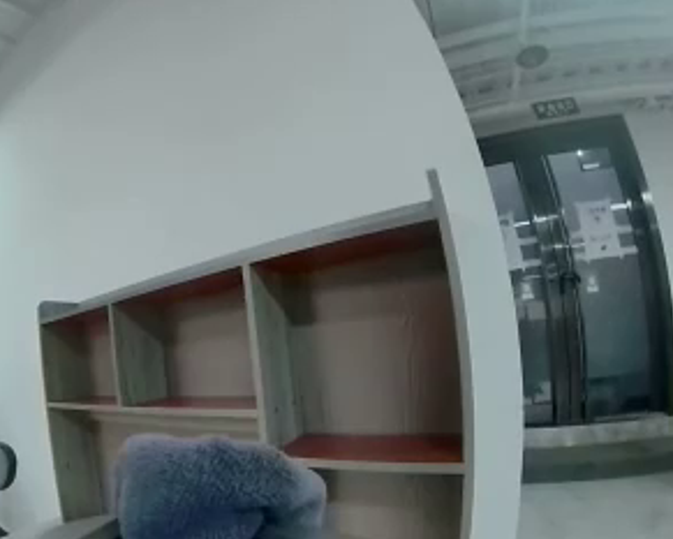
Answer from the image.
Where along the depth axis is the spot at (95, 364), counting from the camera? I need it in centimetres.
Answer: Approximately 72.2cm.
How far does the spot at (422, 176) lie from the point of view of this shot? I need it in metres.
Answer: About 0.576m.
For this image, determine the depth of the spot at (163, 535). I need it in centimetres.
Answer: Approximately 5.7cm.
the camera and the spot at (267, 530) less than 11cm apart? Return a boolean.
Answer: True
